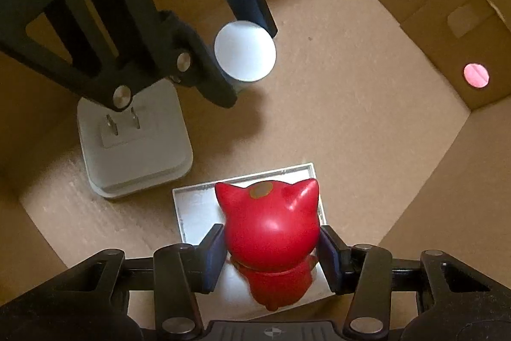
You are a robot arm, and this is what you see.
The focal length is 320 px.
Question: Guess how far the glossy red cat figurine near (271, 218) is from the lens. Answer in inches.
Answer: 5.0 in

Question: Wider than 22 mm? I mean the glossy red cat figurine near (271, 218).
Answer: yes

